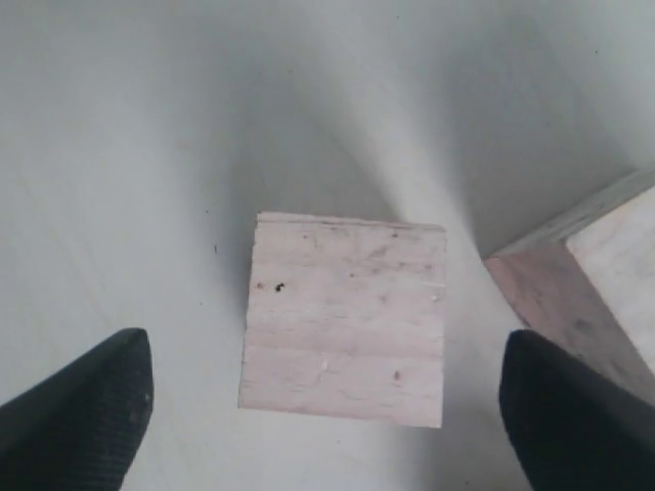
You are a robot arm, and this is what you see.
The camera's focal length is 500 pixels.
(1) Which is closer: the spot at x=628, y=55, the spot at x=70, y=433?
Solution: The spot at x=70, y=433
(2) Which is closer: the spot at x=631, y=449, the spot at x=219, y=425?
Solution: The spot at x=631, y=449
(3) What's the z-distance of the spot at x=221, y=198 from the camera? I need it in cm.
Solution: 22.3 centimetres
